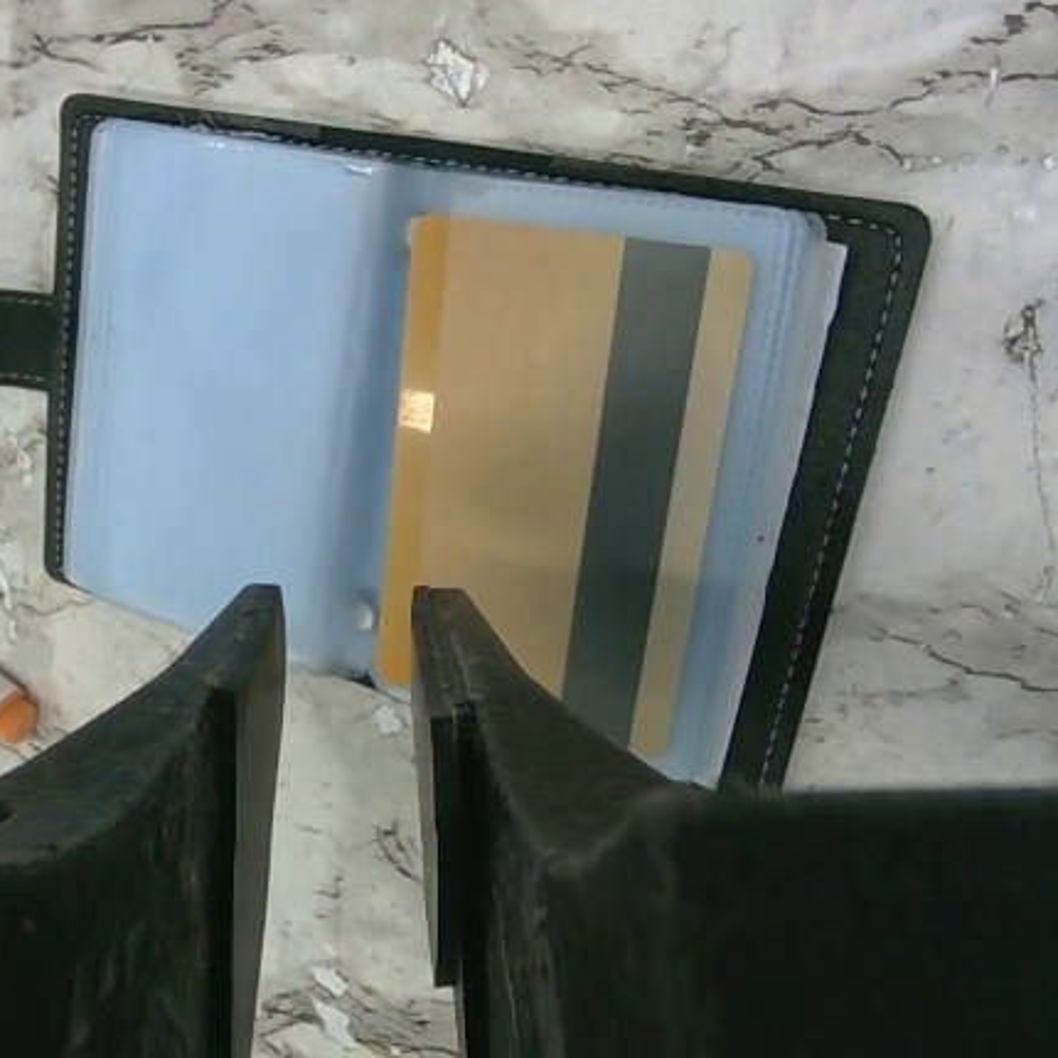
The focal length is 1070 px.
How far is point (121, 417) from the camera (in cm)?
21.0
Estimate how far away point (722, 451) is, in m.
0.164
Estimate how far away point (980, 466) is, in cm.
16.0
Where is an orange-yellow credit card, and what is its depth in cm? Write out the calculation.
Position in the image: (576, 330)
Opposite edges: (394, 464), (709, 506)
Size in pixels = sqrt((709 - 394)**2 + (506 - 464)**2) = 318 px
Real size ~ 5.3 cm
Distance = focal length * real size / size in pixels = 1070 * 5.3 / 318 = 17.8 cm
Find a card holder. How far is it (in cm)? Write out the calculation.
Position in the image: (271, 380)
Opposite edges: (293, 641), (430, 140)
Size in pixels = sqrt((430 - 293)**2 + (641 - 140)**2) = 519 px
Real size ~ 9.5 cm
Distance = focal length * real size / size in pixels = 1070 * 9.5 / 519 = 19.6 cm
